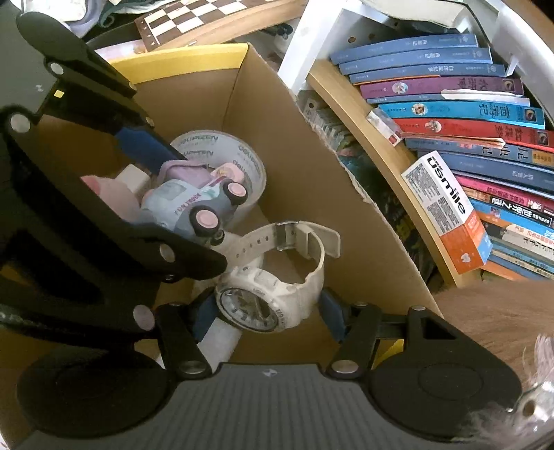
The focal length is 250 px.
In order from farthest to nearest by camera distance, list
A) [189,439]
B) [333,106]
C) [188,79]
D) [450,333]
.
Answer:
[333,106] → [188,79] → [450,333] → [189,439]

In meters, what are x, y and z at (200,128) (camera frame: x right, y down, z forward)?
(-0.065, -0.098, 0.230)

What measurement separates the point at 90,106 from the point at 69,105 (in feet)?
0.04

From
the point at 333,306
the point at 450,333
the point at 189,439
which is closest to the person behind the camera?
the point at 189,439

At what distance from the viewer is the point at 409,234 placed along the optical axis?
0.38 m

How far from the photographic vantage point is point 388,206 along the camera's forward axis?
0.38 meters

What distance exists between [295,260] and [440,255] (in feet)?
0.59

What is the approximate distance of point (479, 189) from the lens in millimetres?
235

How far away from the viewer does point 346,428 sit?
3.7cm

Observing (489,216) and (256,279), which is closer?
(256,279)

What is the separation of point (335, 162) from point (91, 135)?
0.593 ft

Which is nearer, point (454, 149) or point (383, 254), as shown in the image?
point (383, 254)

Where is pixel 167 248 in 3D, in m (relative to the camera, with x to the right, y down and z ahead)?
(-0.034, 0.006, 0.082)

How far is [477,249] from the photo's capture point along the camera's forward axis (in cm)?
21.9

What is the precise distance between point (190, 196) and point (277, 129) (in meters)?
0.09

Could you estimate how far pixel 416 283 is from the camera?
12.1cm

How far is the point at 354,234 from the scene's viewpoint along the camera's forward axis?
0.487ft

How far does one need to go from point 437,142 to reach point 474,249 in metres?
0.14

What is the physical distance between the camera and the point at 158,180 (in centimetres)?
12.8

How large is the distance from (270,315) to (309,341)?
0.10 m

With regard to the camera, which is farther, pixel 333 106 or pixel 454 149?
pixel 333 106

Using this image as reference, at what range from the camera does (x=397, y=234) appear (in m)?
0.38

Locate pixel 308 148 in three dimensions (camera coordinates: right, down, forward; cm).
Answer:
(2.6, -5.2, 15.7)
